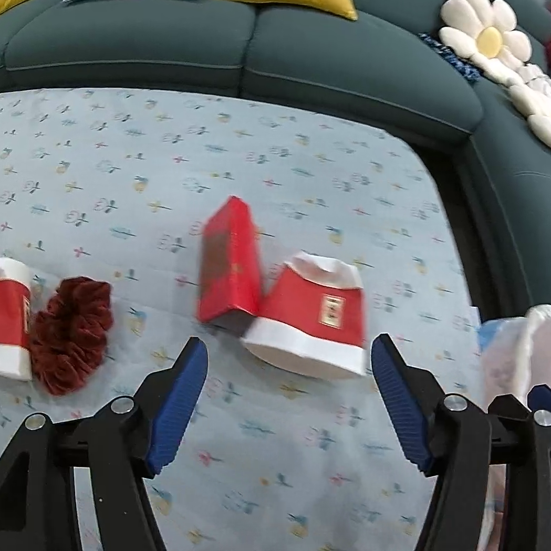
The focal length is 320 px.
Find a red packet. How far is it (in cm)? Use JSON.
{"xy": [229, 275], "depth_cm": 21.5}
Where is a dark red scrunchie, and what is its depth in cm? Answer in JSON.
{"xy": [69, 341], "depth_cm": 18.1}
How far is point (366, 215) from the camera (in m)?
0.331
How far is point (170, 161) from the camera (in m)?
0.305
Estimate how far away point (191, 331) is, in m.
0.230
